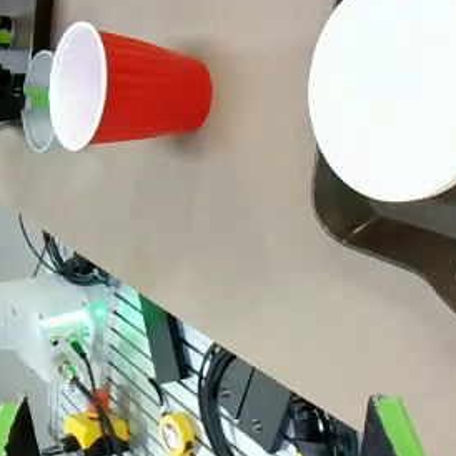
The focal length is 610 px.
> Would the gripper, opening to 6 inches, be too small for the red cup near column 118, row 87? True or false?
false
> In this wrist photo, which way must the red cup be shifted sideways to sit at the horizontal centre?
right
